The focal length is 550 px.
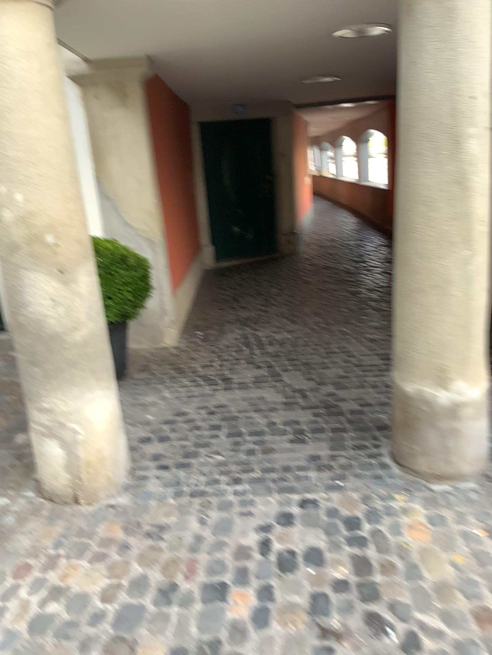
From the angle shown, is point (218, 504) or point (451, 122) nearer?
point (451, 122)

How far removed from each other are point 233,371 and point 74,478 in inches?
62.4

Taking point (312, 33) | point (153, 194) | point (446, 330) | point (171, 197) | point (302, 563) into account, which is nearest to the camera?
point (302, 563)

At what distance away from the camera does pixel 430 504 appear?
230 cm

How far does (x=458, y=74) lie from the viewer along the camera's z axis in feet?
6.57

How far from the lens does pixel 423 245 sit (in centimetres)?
220

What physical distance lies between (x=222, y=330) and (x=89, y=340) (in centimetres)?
242

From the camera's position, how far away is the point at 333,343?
4.26 m

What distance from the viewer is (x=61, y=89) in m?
2.14

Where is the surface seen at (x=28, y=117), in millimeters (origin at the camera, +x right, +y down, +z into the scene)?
(-830, -790, 2074)

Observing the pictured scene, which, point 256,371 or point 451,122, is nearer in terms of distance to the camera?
point 451,122

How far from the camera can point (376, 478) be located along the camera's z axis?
8.20 feet

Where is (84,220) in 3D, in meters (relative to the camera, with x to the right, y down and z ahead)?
(-0.69, -0.45, 2.33)

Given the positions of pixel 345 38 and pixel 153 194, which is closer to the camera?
pixel 345 38

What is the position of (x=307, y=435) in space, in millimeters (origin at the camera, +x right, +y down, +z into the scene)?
(323, 586, 2922)

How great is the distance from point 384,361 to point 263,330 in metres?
1.18

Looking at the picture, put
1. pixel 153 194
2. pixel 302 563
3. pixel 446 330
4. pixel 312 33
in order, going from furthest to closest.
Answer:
1. pixel 153 194
2. pixel 312 33
3. pixel 446 330
4. pixel 302 563

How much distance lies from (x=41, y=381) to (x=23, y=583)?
79 centimetres

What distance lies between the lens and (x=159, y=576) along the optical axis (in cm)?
203

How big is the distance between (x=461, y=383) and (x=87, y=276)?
166 centimetres

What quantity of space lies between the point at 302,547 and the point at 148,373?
2.07m

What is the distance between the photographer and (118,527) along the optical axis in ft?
7.61

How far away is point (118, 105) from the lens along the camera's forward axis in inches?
157
